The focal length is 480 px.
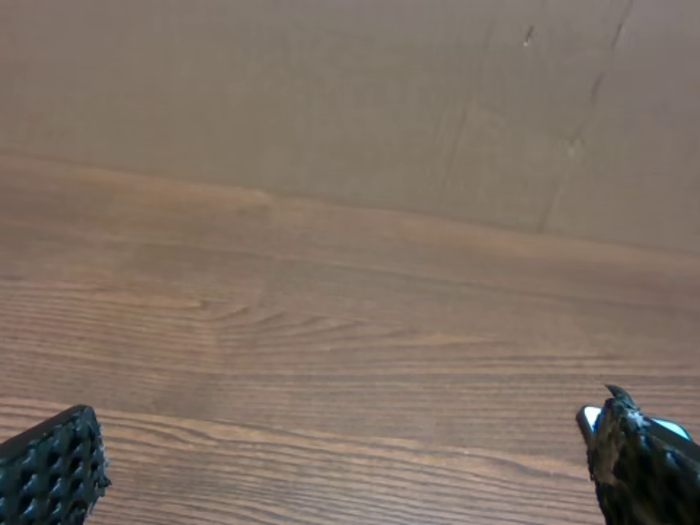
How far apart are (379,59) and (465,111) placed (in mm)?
121

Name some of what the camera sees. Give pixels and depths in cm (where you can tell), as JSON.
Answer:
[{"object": "brown cardboard wall", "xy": [299, 88], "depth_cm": 55.3}, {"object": "phone", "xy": [588, 420]}]

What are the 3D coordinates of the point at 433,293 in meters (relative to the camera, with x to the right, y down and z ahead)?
(0.081, 0.031, 0.465)

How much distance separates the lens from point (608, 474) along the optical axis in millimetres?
84

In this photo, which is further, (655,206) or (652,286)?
(655,206)

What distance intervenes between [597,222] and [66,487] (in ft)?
2.26

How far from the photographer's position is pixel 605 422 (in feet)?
0.28

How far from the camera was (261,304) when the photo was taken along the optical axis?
0.40 m

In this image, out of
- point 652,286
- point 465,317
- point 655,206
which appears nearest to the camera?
point 465,317

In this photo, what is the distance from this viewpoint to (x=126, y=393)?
296 millimetres

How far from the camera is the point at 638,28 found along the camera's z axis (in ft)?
1.77

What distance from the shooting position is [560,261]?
1.901 ft

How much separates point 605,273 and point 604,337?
149 millimetres

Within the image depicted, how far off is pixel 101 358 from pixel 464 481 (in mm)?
251

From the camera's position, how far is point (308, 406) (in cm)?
31.6

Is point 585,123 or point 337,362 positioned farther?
point 585,123

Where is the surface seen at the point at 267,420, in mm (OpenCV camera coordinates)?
(-53, 101, 299)

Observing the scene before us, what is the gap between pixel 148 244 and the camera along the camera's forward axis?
1.487 ft
